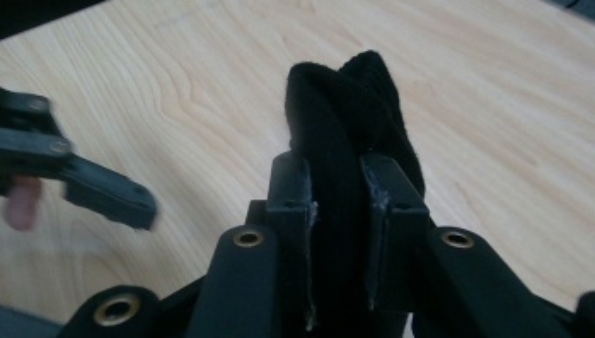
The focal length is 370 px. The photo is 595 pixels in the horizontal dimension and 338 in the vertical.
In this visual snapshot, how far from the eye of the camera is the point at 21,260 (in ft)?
0.762

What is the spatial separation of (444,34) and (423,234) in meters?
0.332

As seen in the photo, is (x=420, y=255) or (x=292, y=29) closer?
(x=420, y=255)

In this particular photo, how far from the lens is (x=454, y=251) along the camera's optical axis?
66mm

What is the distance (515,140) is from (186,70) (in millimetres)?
276

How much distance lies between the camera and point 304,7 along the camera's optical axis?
1.255 feet

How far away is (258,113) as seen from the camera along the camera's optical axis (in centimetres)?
29.9

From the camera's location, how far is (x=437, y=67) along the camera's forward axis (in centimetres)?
32.5

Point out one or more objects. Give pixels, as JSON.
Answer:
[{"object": "folded sock", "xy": [360, 96]}]

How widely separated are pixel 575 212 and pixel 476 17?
217mm

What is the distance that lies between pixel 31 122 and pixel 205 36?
235 millimetres

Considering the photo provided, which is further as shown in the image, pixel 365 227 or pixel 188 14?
pixel 188 14

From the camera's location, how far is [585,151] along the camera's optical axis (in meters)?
0.269

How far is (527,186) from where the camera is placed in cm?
25.4

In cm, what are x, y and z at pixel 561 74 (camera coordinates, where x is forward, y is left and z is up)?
(31.6, -22.6, 8.1)

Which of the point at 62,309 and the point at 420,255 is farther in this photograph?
the point at 62,309

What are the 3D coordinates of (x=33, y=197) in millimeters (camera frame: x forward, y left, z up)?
(174, 126, -13)

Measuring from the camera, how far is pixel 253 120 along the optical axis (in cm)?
29.5
